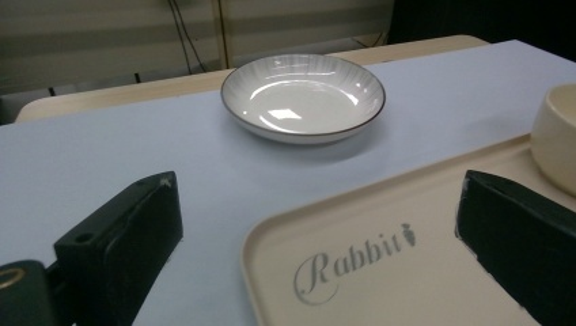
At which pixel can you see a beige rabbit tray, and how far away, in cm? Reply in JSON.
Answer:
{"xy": [379, 270], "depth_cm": 20.2}

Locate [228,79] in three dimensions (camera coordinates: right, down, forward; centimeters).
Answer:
(-6.9, -9.8, 34.4)

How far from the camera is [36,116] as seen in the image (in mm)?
380

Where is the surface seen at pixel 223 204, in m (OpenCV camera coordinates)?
(-0.055, 0.035, 0.249)

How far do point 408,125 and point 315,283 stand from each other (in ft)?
0.721

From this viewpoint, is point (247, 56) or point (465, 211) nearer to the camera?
point (465, 211)

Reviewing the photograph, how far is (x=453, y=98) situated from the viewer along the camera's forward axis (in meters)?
0.380

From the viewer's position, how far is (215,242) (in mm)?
222

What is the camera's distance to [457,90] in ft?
1.297

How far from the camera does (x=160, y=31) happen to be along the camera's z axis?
4.151ft

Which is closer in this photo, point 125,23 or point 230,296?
point 230,296

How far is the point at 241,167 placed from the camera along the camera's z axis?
28.0cm

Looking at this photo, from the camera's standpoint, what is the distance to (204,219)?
23.7cm

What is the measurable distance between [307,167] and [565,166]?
21.1 cm

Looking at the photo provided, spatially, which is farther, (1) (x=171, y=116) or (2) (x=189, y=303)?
(1) (x=171, y=116)

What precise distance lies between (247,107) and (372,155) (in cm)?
15.0

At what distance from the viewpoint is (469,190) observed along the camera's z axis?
0.271ft

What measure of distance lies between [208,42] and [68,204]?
128.9cm
